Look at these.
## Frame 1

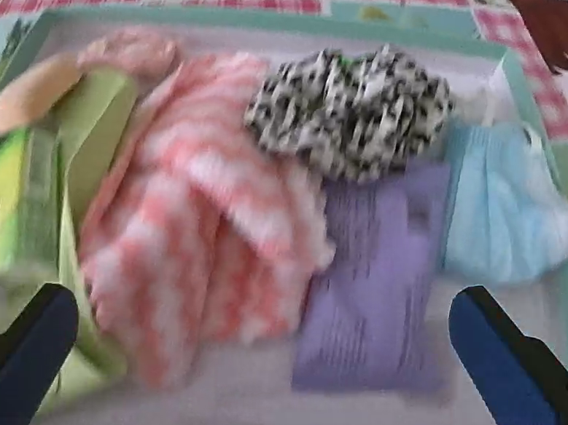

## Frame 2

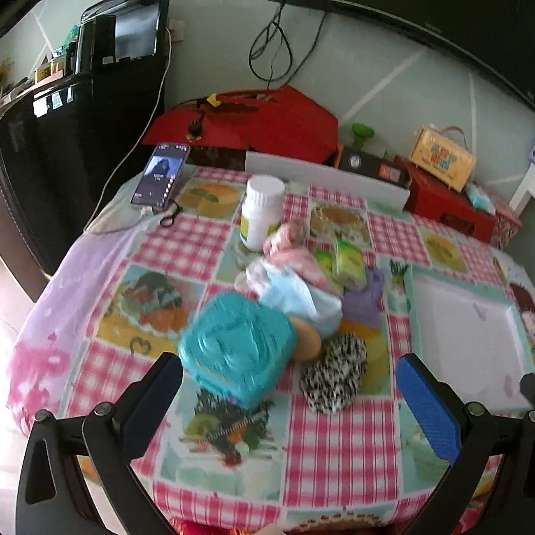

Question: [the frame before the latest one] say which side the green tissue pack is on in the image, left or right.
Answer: left

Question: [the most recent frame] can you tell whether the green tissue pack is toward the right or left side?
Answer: right

